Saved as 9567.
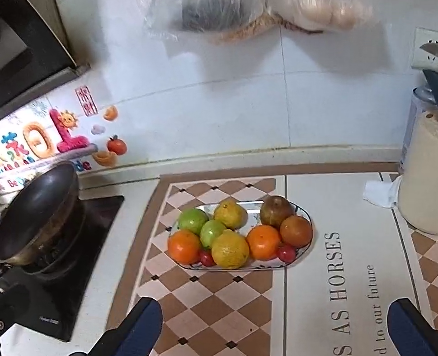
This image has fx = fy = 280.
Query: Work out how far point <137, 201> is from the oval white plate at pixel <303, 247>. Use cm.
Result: It's about 45.3 cm.
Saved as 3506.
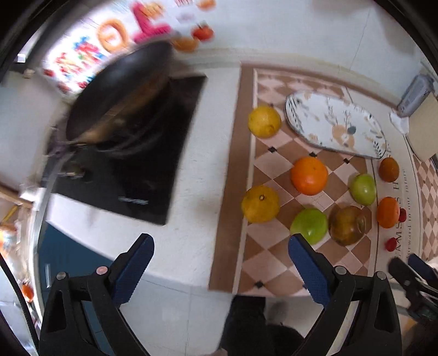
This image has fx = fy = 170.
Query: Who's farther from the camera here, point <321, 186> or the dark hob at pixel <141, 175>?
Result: That would be the dark hob at pixel <141, 175>.
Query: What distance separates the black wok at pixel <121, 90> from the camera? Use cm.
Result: It's about 35.5 cm away.
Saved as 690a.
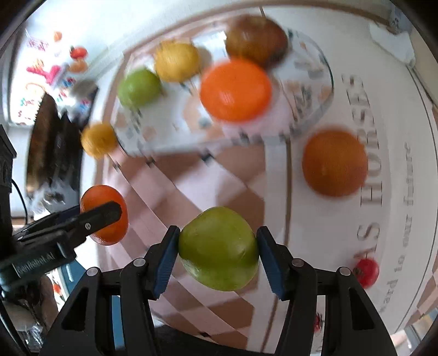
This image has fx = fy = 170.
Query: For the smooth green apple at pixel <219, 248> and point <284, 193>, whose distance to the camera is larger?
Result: Point <284, 193> is farther.
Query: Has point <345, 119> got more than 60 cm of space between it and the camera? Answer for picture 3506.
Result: nope
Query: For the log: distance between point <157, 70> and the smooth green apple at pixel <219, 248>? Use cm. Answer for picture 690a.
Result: That's roughly 19.5 cm.
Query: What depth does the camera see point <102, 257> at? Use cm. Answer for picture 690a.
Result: 26.9 cm, roughly.
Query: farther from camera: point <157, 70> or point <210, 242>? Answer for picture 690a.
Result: Point <157, 70> is more distant.
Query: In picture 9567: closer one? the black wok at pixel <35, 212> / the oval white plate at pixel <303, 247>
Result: That would be the oval white plate.
